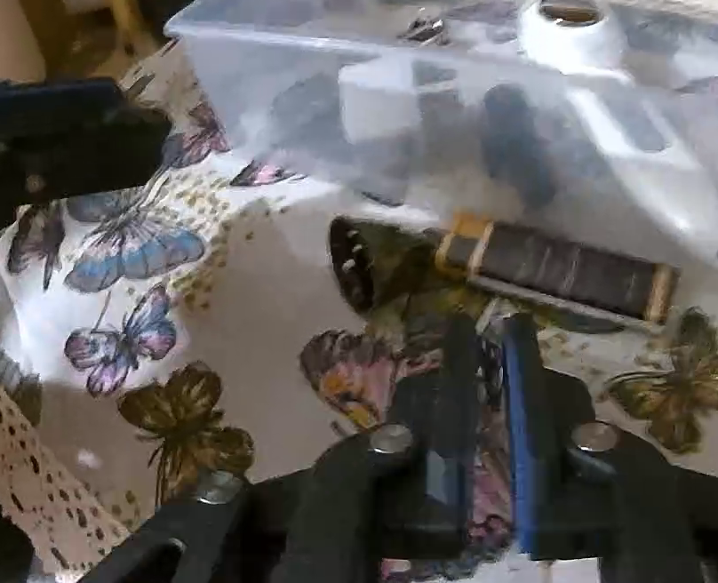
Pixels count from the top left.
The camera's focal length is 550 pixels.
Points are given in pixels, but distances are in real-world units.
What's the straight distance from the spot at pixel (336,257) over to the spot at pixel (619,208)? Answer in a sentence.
The distance of the spot at pixel (336,257) from the spot at pixel (619,208) is about 3.8 inches.
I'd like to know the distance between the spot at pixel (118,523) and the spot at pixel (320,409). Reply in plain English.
Straight-line distance, the spot at pixel (118,523) to the spot at pixel (320,409): 3.2 inches.
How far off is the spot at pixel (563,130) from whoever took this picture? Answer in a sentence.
The camera is separated from the spot at pixel (563,130) by 5.3 inches.
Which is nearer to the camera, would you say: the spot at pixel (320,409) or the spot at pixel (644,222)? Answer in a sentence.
For the spot at pixel (320,409) versus the spot at pixel (644,222), closer to the camera is the spot at pixel (644,222).
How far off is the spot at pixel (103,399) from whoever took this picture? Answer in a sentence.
The picture puts the spot at pixel (103,399) at a depth of 7.4 inches.
